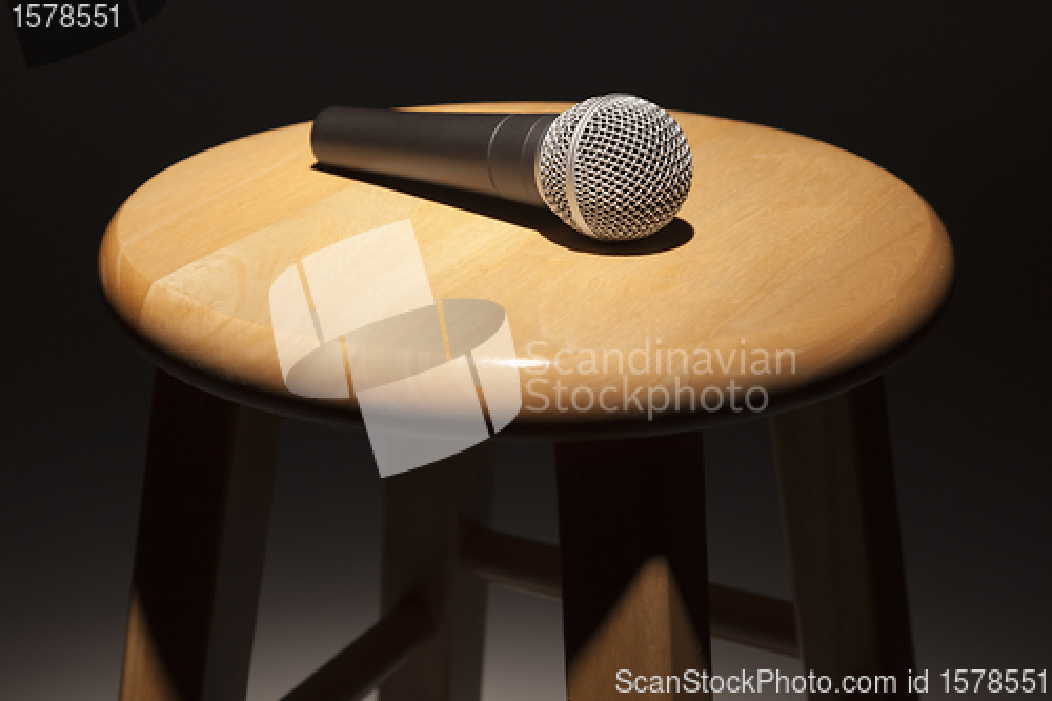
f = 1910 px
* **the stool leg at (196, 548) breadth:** 45 mm
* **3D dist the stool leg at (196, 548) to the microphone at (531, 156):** 186 mm
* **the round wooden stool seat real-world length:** 285 mm
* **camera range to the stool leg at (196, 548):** 690 mm
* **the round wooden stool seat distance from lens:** 619 mm
